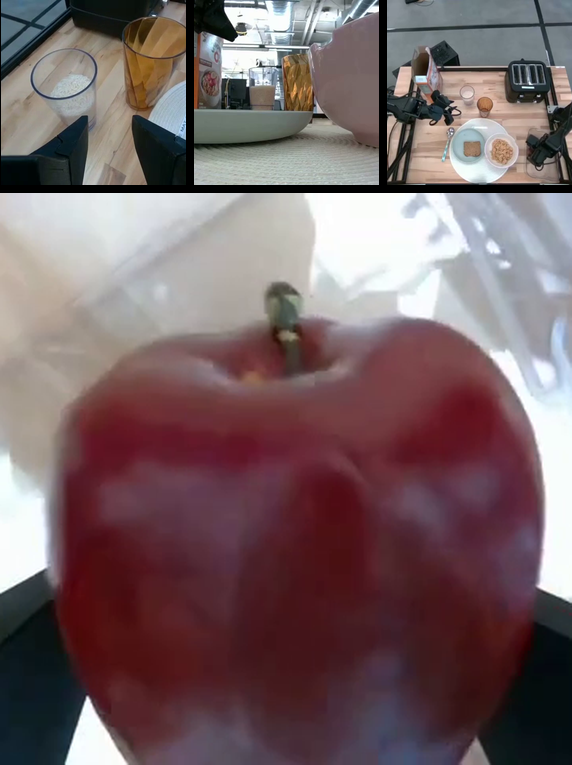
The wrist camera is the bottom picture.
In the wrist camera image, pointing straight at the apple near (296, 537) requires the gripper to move up.
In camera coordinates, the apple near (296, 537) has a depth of fifty-nine millimetres.
